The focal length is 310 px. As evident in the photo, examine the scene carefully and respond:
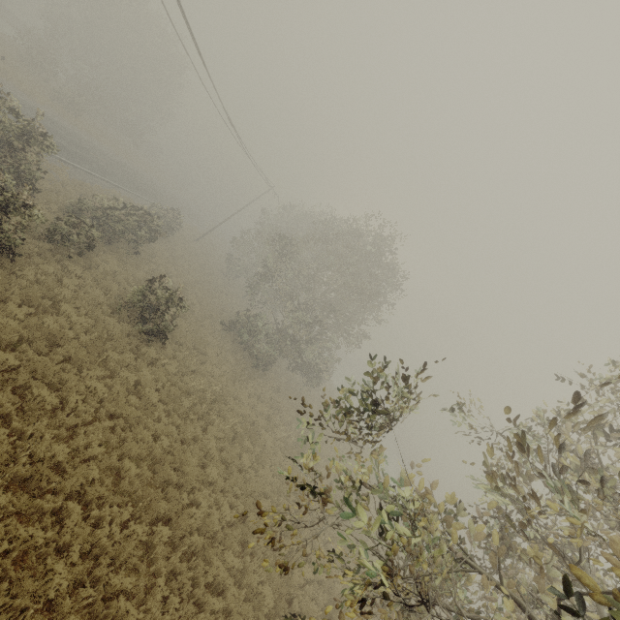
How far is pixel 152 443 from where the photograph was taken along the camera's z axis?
1060 centimetres

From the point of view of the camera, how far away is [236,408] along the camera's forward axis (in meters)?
16.3

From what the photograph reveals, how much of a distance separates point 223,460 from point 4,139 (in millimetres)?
15995

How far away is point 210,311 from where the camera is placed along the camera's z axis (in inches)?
977

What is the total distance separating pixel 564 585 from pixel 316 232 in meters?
25.7

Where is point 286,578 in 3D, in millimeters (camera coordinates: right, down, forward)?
(-843, 9553, 11016)

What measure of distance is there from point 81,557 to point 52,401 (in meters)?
3.76

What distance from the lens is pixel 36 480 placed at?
6980 mm

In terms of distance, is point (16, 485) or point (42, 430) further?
point (42, 430)

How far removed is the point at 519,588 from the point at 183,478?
965cm

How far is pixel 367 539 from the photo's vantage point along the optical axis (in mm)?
18797

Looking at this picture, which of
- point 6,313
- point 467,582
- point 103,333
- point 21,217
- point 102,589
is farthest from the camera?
point 103,333

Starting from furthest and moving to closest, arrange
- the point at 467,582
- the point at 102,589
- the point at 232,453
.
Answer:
the point at 232,453
the point at 102,589
the point at 467,582

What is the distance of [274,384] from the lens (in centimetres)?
2448

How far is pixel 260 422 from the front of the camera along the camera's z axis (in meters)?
17.8

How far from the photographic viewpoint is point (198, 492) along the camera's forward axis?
10.4 metres

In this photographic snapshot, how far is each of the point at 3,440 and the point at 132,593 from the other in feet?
15.2

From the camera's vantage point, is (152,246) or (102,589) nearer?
(102,589)

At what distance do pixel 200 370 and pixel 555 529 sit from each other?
14.9 m

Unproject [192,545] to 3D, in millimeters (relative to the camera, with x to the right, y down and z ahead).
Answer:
(-3432, 6878, 9039)

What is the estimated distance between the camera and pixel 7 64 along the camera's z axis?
1054 inches

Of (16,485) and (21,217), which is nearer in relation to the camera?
(16,485)
